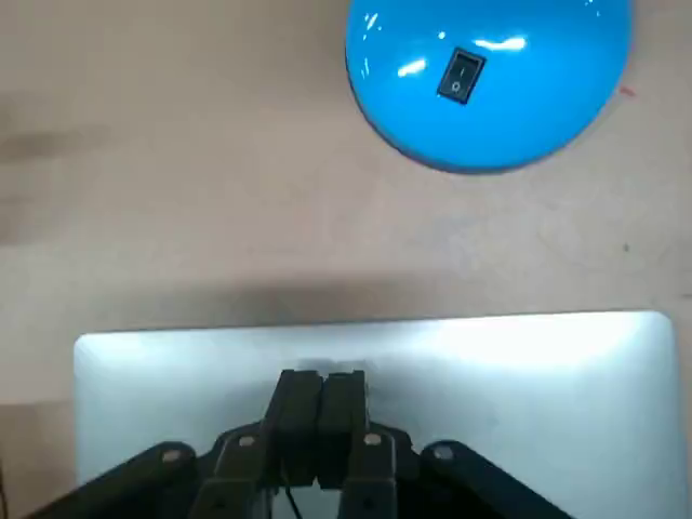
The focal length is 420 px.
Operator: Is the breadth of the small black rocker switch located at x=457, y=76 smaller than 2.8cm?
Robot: yes
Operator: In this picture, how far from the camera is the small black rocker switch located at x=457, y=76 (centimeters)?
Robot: Its depth is about 18.4cm.
